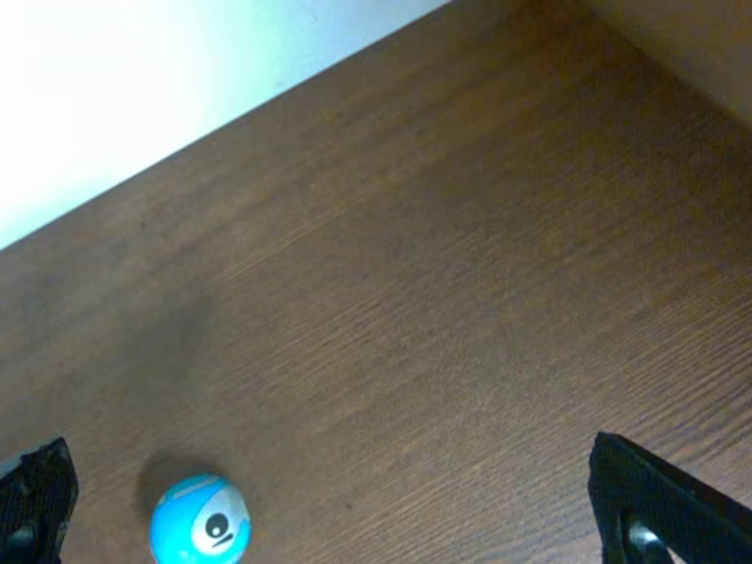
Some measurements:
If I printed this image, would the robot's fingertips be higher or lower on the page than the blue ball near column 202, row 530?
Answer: higher
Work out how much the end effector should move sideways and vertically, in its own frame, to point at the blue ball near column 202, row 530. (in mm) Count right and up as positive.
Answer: -65, -172
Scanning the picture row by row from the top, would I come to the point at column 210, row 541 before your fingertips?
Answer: no
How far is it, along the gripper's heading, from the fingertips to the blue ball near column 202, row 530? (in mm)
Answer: 125
